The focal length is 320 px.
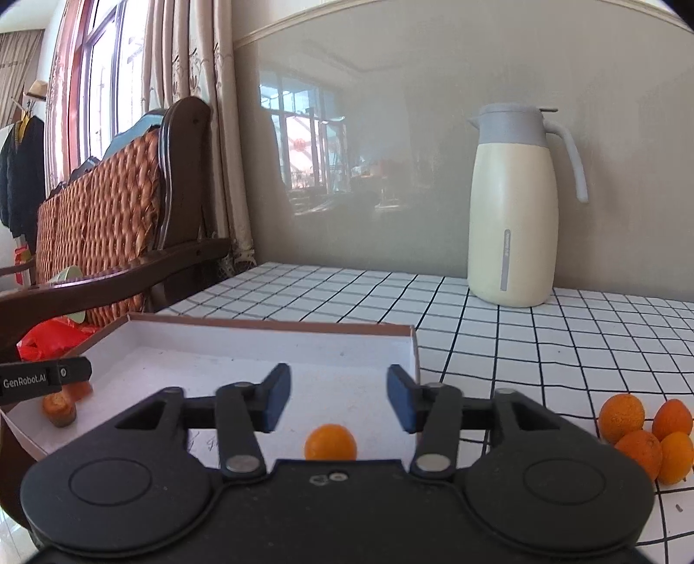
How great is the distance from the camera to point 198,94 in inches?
23.78

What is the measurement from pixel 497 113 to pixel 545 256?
19.7 cm

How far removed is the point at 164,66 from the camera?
589 millimetres

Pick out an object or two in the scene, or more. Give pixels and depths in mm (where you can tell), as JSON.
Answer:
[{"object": "small round fruit", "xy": [331, 443]}, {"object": "tray", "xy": [269, 326], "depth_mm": 299}]

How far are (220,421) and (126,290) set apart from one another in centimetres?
50.4

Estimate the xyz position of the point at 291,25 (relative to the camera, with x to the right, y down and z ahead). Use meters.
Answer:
(-0.105, -0.578, 0.513)

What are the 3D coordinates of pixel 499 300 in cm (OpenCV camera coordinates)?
(21.2, 0.7, 39.3)

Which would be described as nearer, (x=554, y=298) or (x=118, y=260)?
(x=554, y=298)

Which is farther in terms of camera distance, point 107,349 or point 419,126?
point 419,126

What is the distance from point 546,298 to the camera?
0.389m

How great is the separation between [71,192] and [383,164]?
3.774 ft

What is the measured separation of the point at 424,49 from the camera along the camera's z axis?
43.2 cm

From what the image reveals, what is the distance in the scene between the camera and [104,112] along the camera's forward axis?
1292 millimetres

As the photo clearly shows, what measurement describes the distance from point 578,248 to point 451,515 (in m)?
0.550

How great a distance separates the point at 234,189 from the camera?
0.665 m

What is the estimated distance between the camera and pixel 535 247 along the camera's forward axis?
35.7cm

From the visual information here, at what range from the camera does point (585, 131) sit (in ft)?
1.176

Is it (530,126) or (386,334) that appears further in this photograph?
(530,126)
